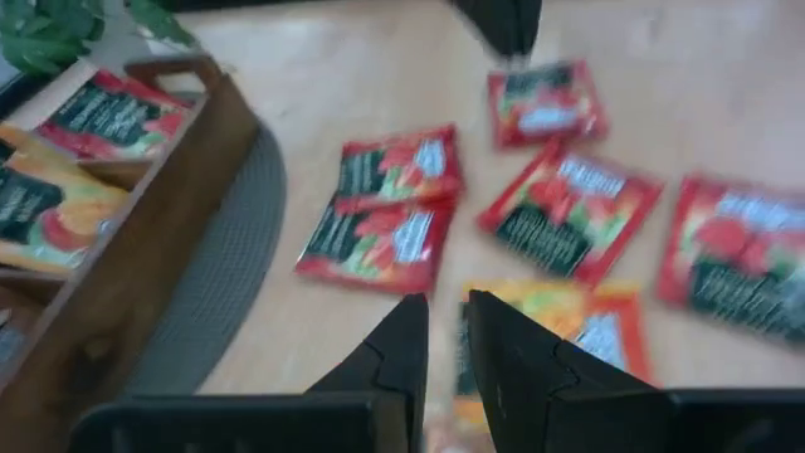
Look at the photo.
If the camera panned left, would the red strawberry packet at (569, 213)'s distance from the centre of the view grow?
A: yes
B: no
A
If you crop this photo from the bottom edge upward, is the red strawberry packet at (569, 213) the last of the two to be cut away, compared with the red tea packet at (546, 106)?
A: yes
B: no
B
